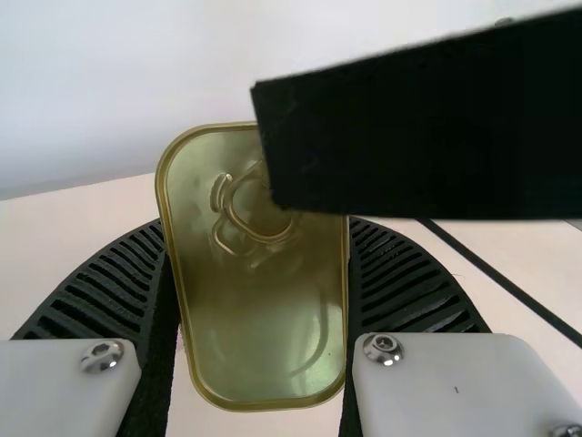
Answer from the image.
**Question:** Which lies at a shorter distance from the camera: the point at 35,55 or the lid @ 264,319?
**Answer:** the lid @ 264,319

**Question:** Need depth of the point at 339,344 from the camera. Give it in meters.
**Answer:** approximately 0.106 meters

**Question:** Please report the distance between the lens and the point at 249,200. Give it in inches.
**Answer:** approximately 3.8 inches

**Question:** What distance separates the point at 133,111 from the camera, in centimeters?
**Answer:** approximately 44.4 centimeters

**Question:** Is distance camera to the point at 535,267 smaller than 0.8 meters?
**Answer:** yes

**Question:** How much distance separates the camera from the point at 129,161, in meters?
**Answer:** approximately 0.481 meters

